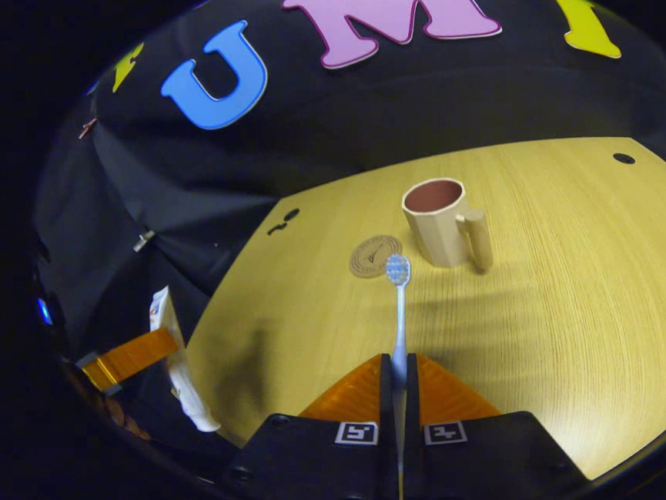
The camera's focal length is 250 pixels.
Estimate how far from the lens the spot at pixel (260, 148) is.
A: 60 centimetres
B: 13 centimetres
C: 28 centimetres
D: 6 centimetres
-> A: 60 centimetres
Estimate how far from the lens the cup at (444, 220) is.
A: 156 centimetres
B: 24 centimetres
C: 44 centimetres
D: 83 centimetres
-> B: 24 centimetres
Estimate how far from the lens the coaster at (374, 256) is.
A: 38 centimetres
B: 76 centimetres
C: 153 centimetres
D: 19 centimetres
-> A: 38 centimetres
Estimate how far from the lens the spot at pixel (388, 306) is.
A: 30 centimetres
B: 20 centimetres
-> A: 30 centimetres
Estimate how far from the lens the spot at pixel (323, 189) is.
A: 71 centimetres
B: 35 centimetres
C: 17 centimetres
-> A: 71 centimetres
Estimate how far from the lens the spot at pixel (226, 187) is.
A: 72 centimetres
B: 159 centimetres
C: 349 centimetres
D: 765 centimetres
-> A: 72 centimetres
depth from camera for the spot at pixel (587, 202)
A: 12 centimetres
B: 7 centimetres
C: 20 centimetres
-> C: 20 centimetres
